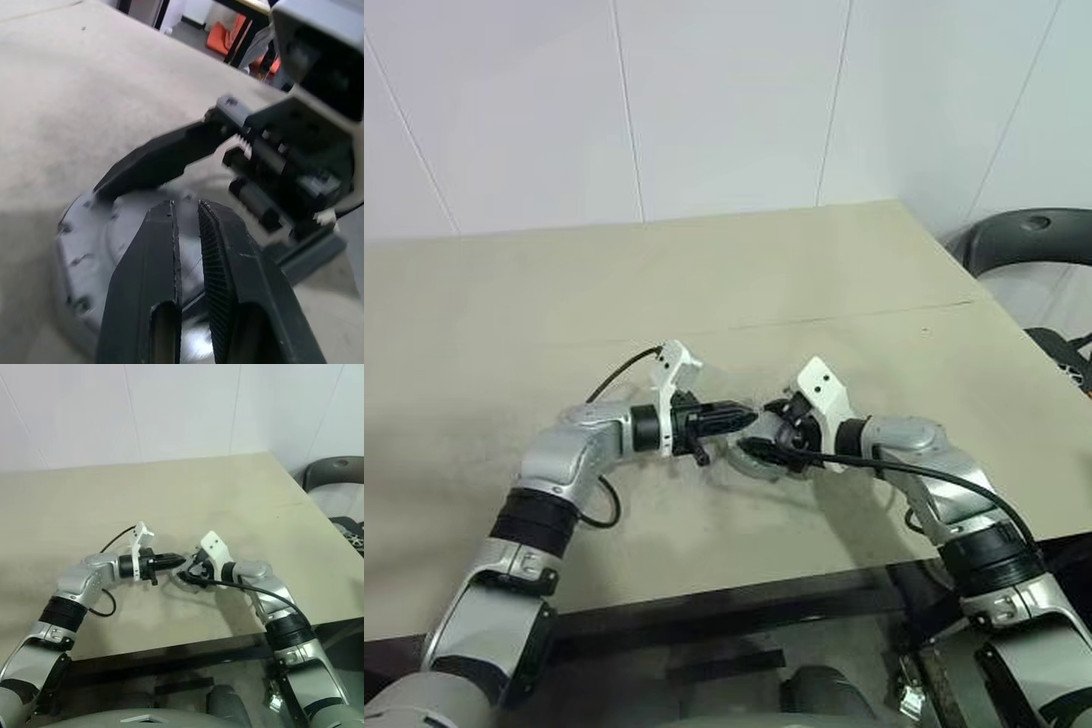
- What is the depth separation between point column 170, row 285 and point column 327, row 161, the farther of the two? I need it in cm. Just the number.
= 7.0
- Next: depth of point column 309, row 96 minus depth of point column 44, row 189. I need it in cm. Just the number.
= -3.0
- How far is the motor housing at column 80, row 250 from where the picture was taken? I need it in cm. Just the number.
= 12.3
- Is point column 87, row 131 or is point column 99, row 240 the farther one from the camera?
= point column 87, row 131
